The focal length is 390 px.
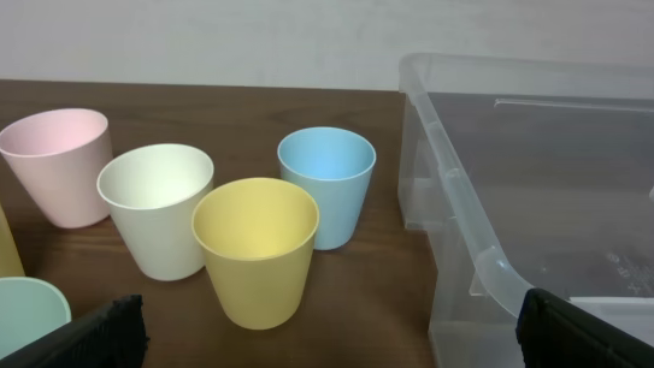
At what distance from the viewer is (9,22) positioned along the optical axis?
1.729 ft

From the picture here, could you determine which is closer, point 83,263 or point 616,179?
point 83,263

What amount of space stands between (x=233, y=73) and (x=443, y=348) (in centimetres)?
48.3

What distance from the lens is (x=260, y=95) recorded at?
574 mm

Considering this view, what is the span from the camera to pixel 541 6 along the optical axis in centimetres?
54.2

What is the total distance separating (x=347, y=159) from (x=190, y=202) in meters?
0.138

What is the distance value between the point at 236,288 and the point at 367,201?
18.9 centimetres

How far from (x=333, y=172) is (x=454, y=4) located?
0.350 metres

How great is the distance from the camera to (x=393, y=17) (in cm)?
54.3

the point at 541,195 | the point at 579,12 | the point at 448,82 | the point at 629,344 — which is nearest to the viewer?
the point at 629,344

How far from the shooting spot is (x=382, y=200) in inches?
15.55

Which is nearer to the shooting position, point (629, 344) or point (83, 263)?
point (629, 344)

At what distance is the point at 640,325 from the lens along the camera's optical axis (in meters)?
0.139

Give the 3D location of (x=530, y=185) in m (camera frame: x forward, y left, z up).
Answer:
(0.419, -0.218, -0.002)

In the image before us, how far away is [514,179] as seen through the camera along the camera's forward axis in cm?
41.5

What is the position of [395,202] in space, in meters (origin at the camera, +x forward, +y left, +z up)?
(0.393, -0.068, -0.018)

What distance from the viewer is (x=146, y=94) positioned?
55.8cm

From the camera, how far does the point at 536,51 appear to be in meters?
0.579

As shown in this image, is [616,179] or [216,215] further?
[616,179]

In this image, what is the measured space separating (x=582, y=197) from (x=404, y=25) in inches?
12.63

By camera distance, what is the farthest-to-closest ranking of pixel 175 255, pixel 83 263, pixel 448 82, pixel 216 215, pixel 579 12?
pixel 579 12, pixel 448 82, pixel 83 263, pixel 175 255, pixel 216 215

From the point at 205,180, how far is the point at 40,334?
5.14 inches

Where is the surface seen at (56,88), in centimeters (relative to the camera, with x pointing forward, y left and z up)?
(56.0, 39.7, 14.0)
